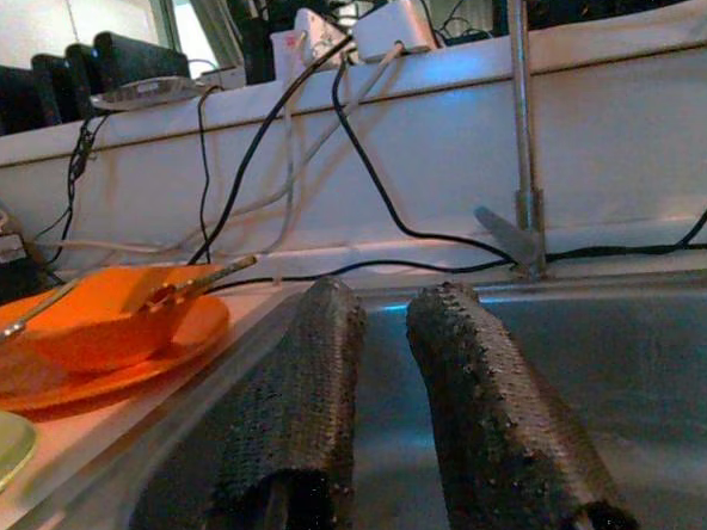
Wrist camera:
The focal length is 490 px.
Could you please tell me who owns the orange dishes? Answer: I'm sorry, but I can't tell from the photo who owns them.
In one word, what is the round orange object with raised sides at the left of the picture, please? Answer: Bowl
Report the point-to-point distance between the point located at <155, 367> and pixel <118, 370>. Tell me briefly. Answer: Looks like 0.037 meters.
Depth ordering question: the point located at <155, 367> in front of pixel <133, 171> relative to the camera? Answer: Yes
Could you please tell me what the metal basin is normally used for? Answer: Washing dishes
Range to pixel <118, 370>? Tell me briefly. Answer: It's about 0.400 meters away.
